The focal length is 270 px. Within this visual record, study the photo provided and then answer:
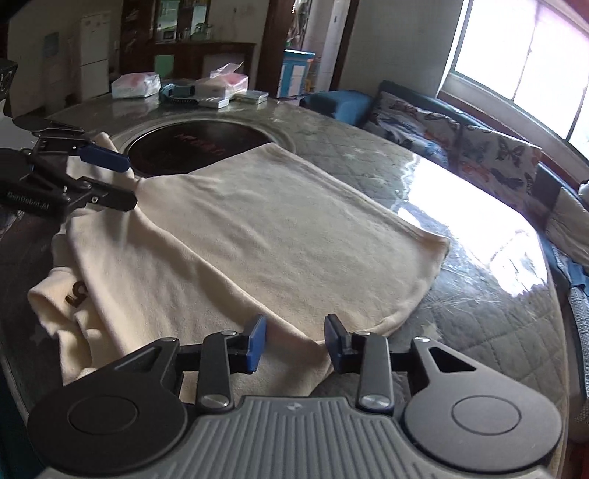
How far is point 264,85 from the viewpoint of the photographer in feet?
7.491

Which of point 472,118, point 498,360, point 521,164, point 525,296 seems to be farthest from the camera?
point 472,118

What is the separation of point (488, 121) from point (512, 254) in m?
2.129

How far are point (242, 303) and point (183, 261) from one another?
57mm

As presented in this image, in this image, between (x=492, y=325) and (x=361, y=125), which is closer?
(x=492, y=325)

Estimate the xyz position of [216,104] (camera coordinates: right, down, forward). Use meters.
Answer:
(-0.164, -0.322, 0.501)

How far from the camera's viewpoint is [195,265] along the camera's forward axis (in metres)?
0.191

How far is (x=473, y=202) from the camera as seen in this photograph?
408mm

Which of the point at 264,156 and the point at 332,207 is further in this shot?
the point at 264,156

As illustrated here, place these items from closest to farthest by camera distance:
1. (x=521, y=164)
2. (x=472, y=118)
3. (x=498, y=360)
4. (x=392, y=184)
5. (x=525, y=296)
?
(x=498, y=360) < (x=525, y=296) < (x=392, y=184) < (x=521, y=164) < (x=472, y=118)

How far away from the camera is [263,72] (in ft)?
7.178

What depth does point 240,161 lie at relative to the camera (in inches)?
13.00

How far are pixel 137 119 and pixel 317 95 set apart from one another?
44.94 inches

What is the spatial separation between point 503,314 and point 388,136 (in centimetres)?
152.2

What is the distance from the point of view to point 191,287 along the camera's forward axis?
182 millimetres

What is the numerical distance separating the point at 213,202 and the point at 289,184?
92 millimetres

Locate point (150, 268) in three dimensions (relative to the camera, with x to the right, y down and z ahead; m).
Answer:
(-0.107, 0.009, 0.186)

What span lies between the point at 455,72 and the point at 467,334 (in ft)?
9.078

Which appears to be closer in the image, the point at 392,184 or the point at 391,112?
the point at 392,184

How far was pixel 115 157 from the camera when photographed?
8.87 inches

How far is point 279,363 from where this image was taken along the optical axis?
152 millimetres

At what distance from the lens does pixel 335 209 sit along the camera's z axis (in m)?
0.285

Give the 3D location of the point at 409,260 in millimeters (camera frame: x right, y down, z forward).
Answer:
(111, 4, 246)
